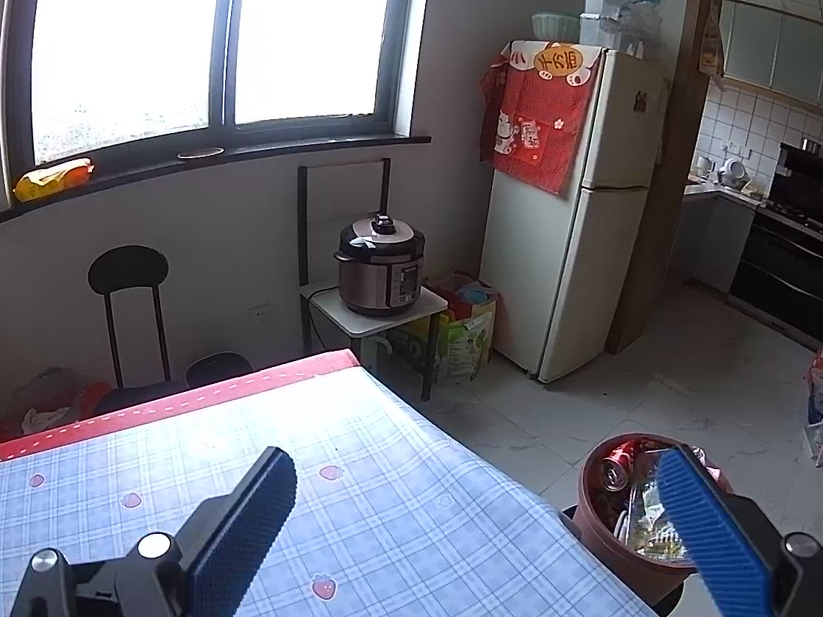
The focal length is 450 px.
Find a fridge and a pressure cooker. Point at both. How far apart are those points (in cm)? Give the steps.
Fridge: at (553, 254), depth ≈ 167.2 cm
Pressure cooker: at (382, 251), depth ≈ 128.1 cm
Offset in the image plane ≈ 56.3 cm
Depth offset = 167.2 − 128.1 = 39.1 cm
Total distance = √(offset in the image plane² + depth offset²) = √(56.3² + 39.1²) = 68.5 cm
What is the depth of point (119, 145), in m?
0.935
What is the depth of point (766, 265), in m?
2.717
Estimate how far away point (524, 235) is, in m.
1.756
